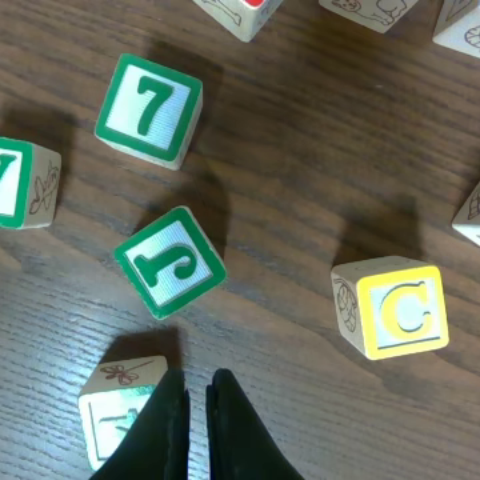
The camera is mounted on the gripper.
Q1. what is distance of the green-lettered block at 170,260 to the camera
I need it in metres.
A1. 0.150 metres

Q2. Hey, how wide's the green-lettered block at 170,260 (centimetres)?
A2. 3.0 centimetres

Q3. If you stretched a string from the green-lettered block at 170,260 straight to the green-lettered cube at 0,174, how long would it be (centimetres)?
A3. 6.5 centimetres

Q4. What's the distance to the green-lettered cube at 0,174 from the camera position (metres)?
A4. 0.148 metres

